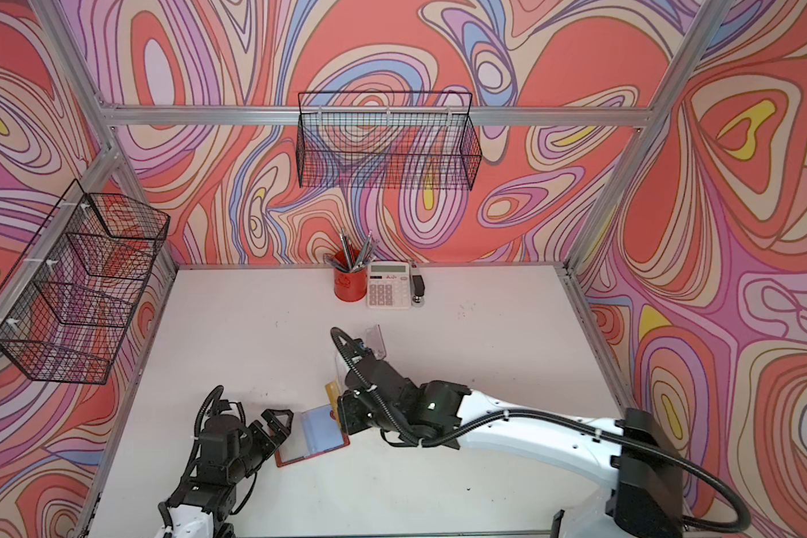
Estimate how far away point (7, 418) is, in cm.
67.9
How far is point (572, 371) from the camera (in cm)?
102.1
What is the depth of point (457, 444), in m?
0.549
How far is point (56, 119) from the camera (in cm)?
80.4
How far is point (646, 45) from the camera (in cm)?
84.7
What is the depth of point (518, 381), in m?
1.000
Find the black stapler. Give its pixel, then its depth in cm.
(418, 287), 112.9 cm
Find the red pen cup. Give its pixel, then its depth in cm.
(348, 287), 111.0 cm
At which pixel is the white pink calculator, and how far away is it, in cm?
(388, 284), 117.6 cm
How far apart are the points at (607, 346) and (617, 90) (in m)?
0.621
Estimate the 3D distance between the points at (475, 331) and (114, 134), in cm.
99.6
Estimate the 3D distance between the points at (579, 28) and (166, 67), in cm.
83.3
